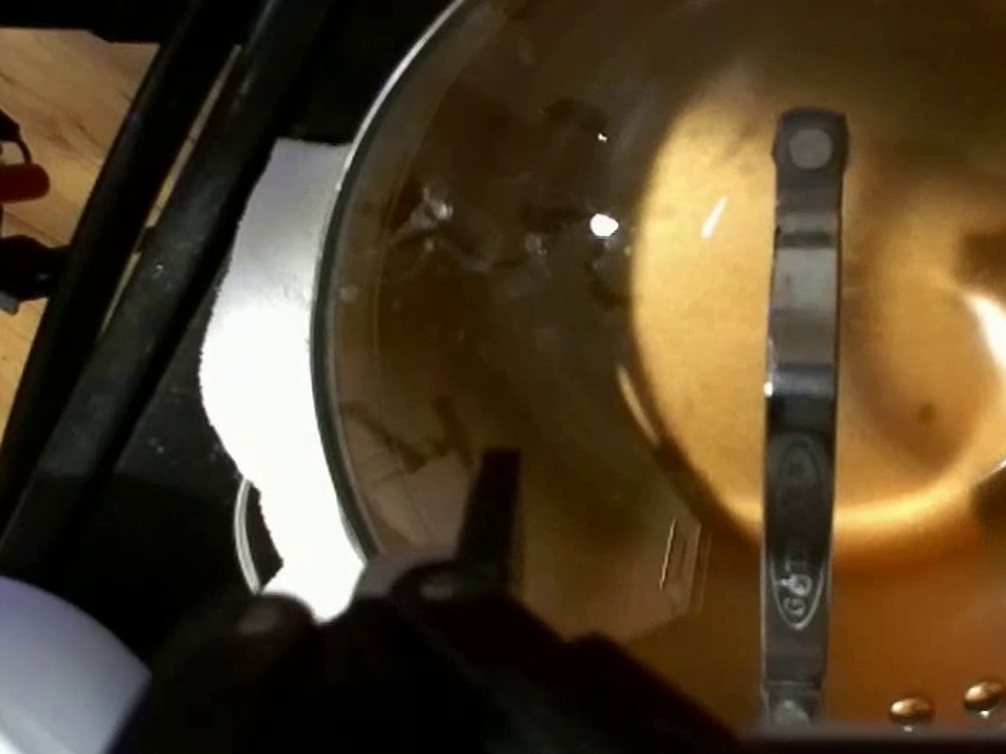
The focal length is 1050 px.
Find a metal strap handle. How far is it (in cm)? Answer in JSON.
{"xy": [803, 358], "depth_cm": 17.3}
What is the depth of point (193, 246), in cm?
41.1
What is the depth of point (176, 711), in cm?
9.7
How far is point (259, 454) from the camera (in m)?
0.368
